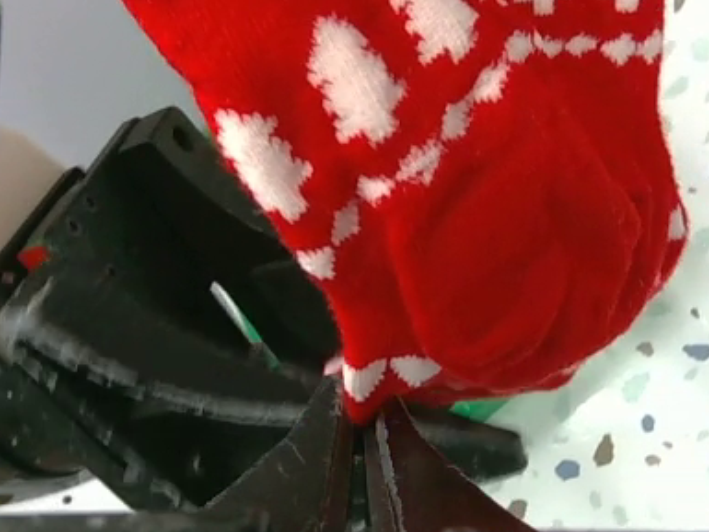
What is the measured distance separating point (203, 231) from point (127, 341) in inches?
2.08

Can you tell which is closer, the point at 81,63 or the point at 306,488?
the point at 306,488

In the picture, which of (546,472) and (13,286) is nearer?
(13,286)

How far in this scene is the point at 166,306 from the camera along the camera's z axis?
0.202 metres

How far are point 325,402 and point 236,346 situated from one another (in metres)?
0.099

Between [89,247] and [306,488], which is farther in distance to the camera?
[89,247]

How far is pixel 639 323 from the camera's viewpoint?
1.379 ft

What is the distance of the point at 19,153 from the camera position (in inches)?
7.54

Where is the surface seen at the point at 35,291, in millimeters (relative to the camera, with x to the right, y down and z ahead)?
(-68, 6, 156)

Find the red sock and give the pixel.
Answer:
(389, 91)

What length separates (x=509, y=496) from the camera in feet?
1.483

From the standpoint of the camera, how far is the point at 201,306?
211 millimetres

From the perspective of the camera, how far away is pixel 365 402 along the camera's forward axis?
0.116 m

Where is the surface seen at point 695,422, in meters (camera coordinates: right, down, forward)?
(0.187, 0.086, 0.388)

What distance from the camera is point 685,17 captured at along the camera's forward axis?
0.441m

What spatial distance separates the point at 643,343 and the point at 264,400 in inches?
12.37

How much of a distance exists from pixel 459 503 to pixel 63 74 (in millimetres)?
581

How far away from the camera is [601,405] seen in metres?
0.426
